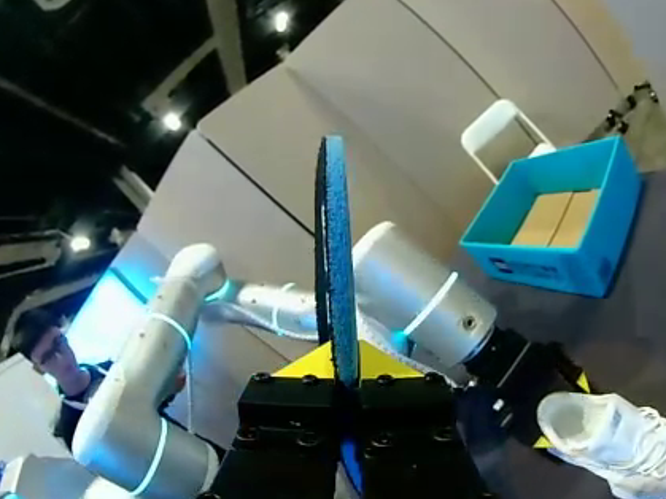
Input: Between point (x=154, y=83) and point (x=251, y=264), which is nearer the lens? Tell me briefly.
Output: Point (x=251, y=264), by the look of it.
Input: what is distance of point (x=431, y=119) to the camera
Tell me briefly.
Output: Maybe 1.88 metres.
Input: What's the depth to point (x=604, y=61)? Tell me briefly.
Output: The depth is 1.45 metres.
